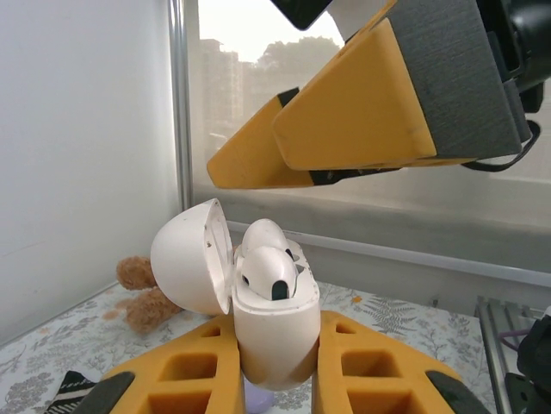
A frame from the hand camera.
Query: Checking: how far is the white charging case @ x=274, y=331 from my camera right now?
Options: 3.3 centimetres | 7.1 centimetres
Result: 7.1 centimetres
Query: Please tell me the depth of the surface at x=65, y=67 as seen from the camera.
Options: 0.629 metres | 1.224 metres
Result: 0.629 metres
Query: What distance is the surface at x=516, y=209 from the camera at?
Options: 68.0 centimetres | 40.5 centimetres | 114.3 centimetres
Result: 68.0 centimetres
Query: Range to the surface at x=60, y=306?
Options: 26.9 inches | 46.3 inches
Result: 26.9 inches
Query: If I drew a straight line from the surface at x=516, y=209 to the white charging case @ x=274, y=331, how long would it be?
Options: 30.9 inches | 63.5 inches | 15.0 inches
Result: 30.9 inches
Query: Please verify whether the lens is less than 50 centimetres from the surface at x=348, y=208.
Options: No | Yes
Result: No
